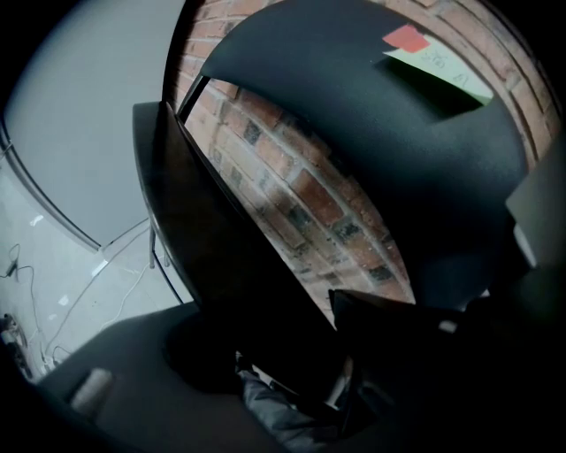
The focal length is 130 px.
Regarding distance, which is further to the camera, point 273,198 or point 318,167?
point 273,198

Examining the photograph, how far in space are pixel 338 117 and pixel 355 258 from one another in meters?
0.234

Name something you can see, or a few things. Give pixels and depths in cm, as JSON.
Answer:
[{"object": "backrest", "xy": [371, 134], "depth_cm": 12.5}]

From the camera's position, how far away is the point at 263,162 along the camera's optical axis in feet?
0.791

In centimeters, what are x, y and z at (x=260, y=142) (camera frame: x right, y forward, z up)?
(-4.8, 22.1, 15.5)

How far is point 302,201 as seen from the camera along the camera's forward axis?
23.9 cm

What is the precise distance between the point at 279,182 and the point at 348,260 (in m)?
0.205

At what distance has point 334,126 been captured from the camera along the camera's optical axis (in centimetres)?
14.5

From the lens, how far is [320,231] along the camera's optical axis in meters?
0.250

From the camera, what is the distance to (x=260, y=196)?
0.967 ft

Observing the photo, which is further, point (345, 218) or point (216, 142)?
point (216, 142)

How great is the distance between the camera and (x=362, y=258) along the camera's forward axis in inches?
8.90

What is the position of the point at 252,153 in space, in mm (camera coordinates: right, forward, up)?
(-68, 245, 145)

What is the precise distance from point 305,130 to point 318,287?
0.370 meters

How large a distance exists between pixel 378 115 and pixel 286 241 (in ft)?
0.958

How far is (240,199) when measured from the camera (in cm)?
34.4

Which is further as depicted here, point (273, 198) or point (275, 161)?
point (273, 198)

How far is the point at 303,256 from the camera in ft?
1.033
